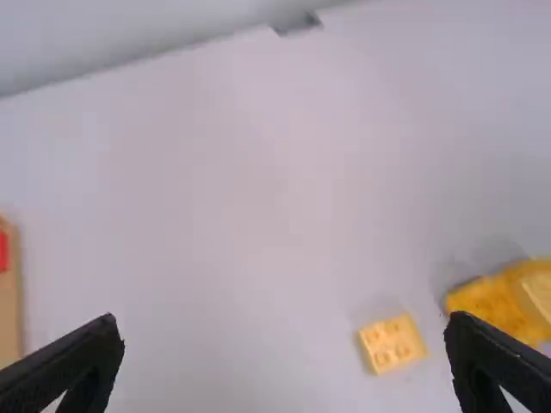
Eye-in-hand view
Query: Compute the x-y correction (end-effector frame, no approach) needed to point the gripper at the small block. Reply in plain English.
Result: 8 cm to the right and 12 cm down, then it's aligned.
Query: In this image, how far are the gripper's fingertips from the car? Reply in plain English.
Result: I'd put it at 23 cm.
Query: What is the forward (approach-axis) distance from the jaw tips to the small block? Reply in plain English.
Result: Approx. 10 cm.
